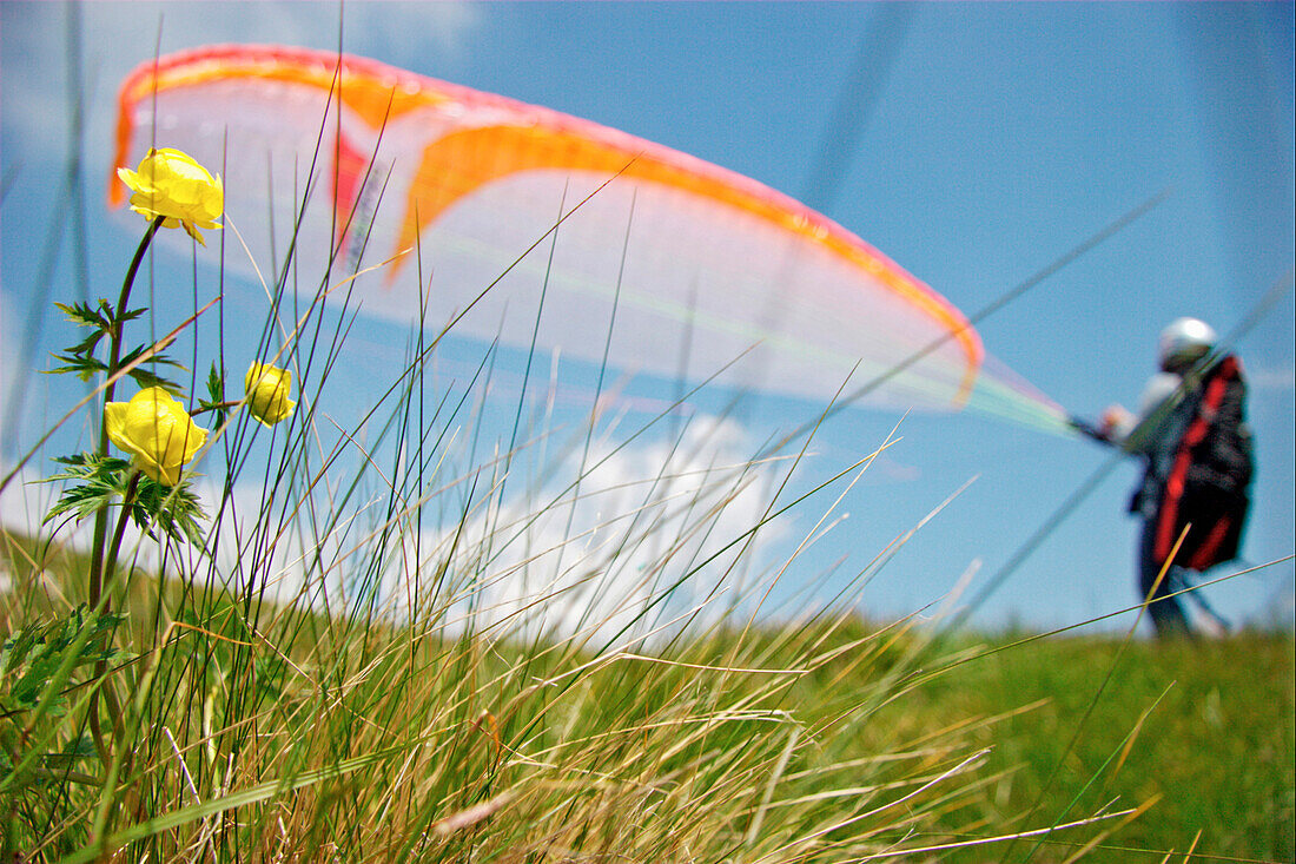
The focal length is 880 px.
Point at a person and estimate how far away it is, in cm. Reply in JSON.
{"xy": [1187, 468], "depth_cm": 467.3}
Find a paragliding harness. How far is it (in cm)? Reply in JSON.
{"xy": [1208, 474], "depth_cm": 470.8}
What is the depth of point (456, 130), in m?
6.198
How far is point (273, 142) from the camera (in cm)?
622.8
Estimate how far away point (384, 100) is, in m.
5.938
